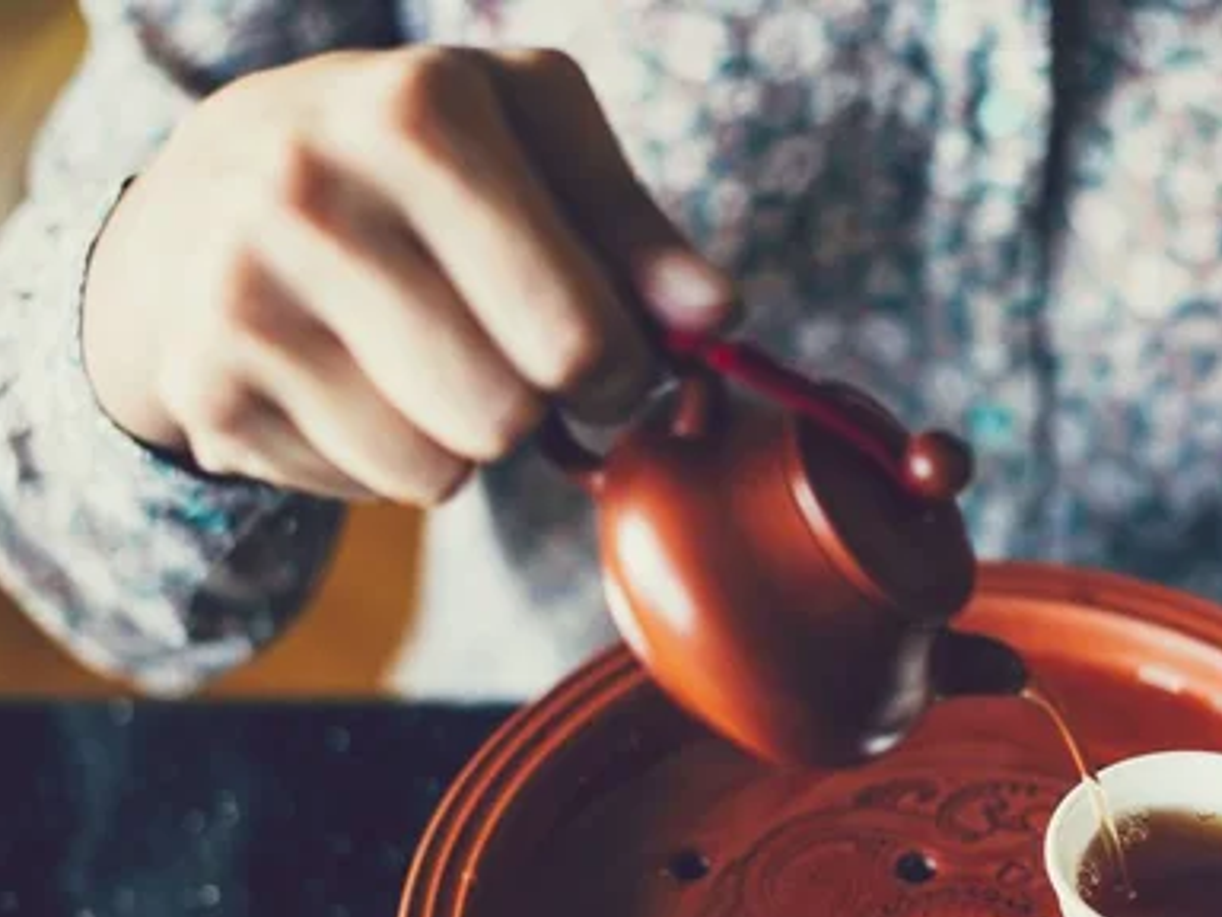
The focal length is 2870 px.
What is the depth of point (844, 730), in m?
0.53
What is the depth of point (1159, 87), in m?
0.73
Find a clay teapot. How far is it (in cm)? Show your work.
Position in the image: (784, 555)
Edge pixels: (650, 409), (930, 702)
Size in pixels = sqrt((930 - 650)^2 + (702 - 409)^2) = 405 px
True size: about 7.3 cm
Depth = focal length * true size / size in pixels = 2870 * 7.3 / 405 = 51.7 cm
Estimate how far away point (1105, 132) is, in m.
0.74
